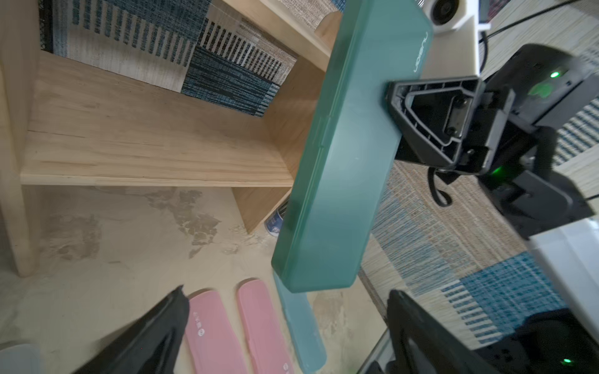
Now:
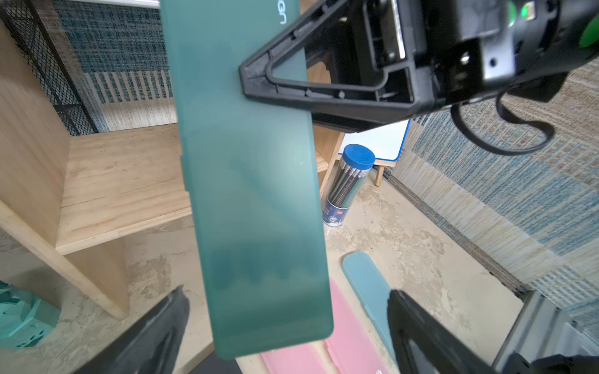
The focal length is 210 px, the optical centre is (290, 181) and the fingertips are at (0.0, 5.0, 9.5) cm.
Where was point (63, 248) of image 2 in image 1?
[28, 177]
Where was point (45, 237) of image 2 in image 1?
[17, 159]
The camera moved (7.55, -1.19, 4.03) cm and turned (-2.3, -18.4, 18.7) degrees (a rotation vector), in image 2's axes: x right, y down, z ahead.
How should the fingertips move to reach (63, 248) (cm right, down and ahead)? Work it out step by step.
In image 1: (28, 177)
Lens distortion: small
With the camera's turn undone = (28, 177) rotated by (2.3, 18.4, -18.7) degrees = (162, 224)
Parallax in x = 162 - 63 = 99 px
Pixels from centre = 162 - 290 = -128 px
Depth = (focal length * move right - pixels from centre * move ahead) / parallax = (210 * 7.55 - (-128) * 4.03) / 99 = (1585.5 - (-515.84)) / 99 = 2101.34 / 99 = 21.2 cm
Right of the camera ~ -23.0 cm
Down from the camera ~ 6.4 cm
From the fingertips = (right, down, depth) - fingertips = (-23.0, 6.4, 21.2) - (0.0, 5.0, 9.5) = (-23.0, 1.4, 11.7) cm
Is that point where the fingertips would close? no
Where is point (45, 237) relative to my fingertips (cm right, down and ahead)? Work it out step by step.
In image 1: (17, 159)
Lens distortion: small
With the camera's turn undone = (17, 159) rotated by (2.3, 18.4, -18.7) degrees = (152, 214)
Parallax in x = 152 - 45 = 107 px
Pixels from centre = 152 - 290 = -138 px
Depth = (focal length * move right - pixels from centre * move ahead) / parallax = (210 * 7.55 - (-138) * 4.03) / 107 = (1585.5 - (-556.14)) / 107 = 2141.64 / 107 = 20.0 cm
Right of the camera ~ -23.4 cm
Down from the camera ~ 5.1 cm
From the fingertips = (right, down, depth) - fingertips = (-23.4, 5.1, 20.0) - (0.0, 5.0, 9.5) = (-23.4, 0.1, 10.5) cm
Is that point where the fingertips would close? no
